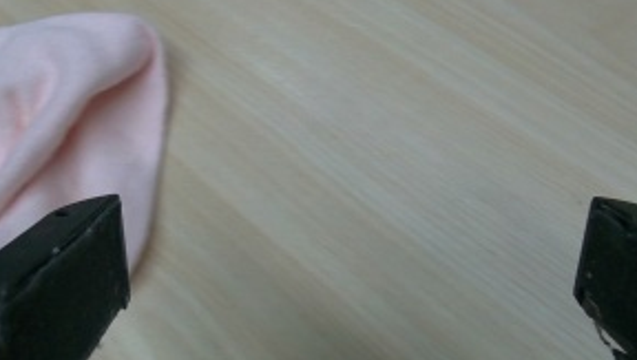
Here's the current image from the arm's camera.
Query: Range to the point at <587, 193> (inches)? Format: JSON
Result: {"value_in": 6.0}
Query: Give the depth of the point at <21, 78> relative to the camera. Use inches. Format: JSON
Result: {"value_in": 6.2}
Query: Could you check which is nearer to the camera, the point at <604, 312> or the point at <226, 195>? Format: JSON
Result: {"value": "point at <604, 312>"}
Query: Of the point at <456, 32> and the point at <63, 204>, which sits deeper in the scene? Format: JSON
Result: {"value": "point at <456, 32>"}
